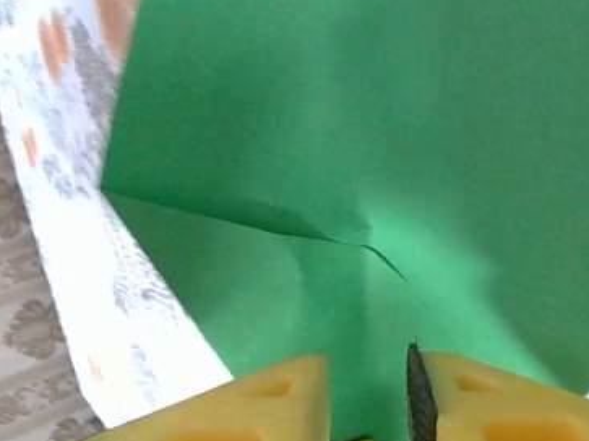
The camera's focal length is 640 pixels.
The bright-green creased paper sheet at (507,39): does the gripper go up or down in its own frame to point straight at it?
Up.
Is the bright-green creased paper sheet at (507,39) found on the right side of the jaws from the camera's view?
Yes.
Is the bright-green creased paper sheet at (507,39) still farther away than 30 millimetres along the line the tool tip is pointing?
No.
